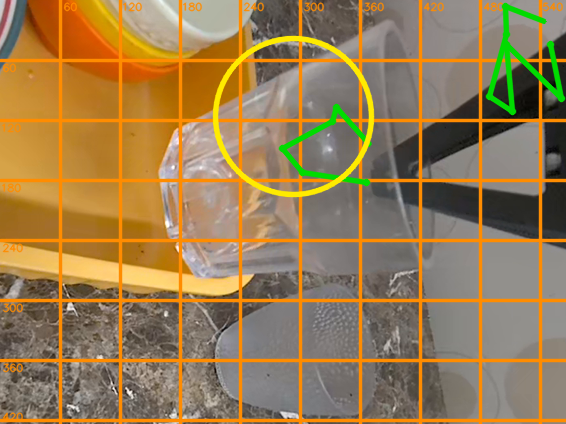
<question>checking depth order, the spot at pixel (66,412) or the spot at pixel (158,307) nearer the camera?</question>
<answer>the spot at pixel (66,412)</answer>
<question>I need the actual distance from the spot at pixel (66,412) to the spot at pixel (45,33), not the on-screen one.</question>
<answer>18.5 centimetres</answer>
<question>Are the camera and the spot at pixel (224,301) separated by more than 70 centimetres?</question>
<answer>no</answer>
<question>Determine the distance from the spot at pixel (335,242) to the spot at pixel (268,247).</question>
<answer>2.5 centimetres</answer>
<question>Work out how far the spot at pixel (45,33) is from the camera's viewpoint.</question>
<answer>27.9 centimetres</answer>
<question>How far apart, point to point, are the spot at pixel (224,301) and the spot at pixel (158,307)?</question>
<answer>6.6 centimetres</answer>
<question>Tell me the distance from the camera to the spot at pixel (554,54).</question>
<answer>23.3 centimetres</answer>
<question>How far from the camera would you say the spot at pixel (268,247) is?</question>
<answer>22.1 centimetres</answer>
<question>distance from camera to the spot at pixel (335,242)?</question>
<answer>21.2 centimetres</answer>
